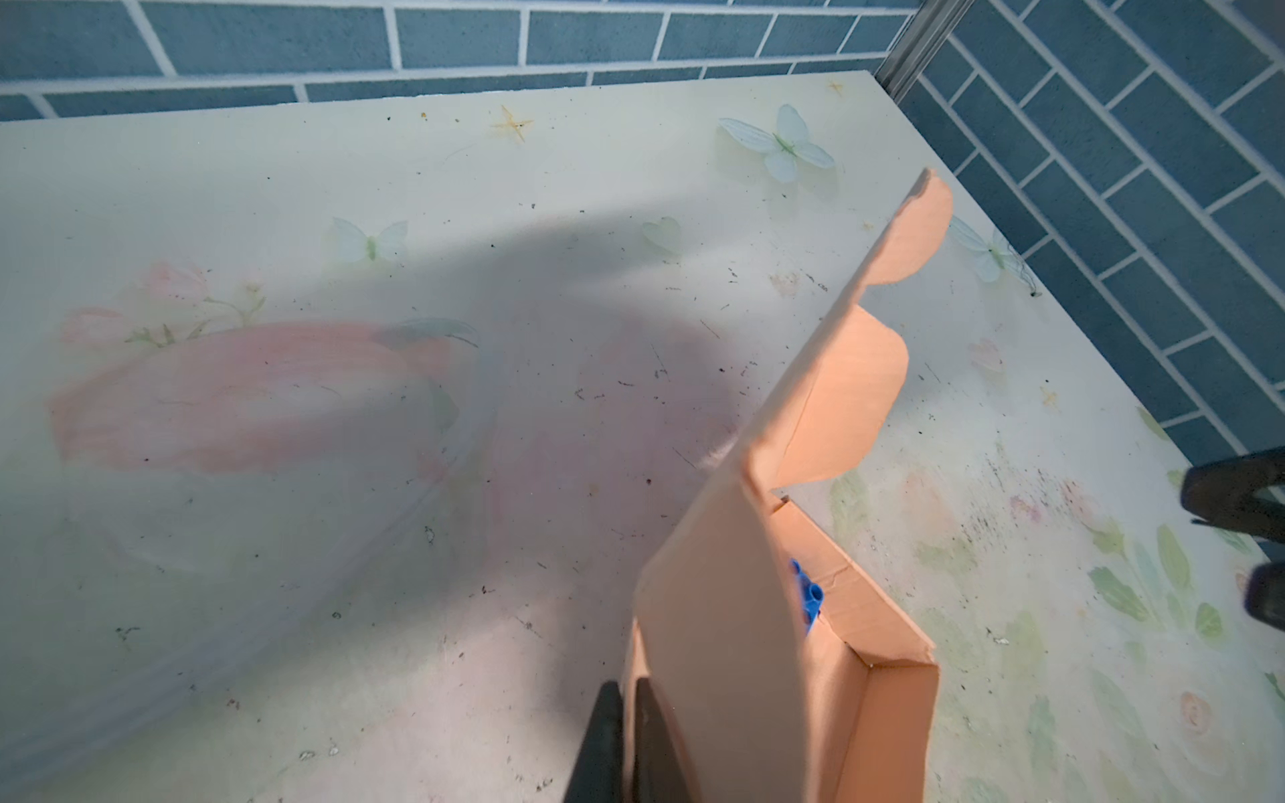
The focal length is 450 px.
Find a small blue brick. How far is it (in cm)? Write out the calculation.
Position in the image: (444, 37)
Edges: (398, 38), (518, 38)
Size in the image = 518 - 398 = 120 px
Physical size ≈ 8.3 cm
Depth = focal length × physical size / size in the image = 450 × 8.3 / 120 = 31.1 cm
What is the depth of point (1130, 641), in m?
0.317
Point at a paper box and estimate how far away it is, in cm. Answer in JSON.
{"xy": [854, 704], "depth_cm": 24.0}
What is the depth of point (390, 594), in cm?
20.7
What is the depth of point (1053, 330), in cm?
43.7
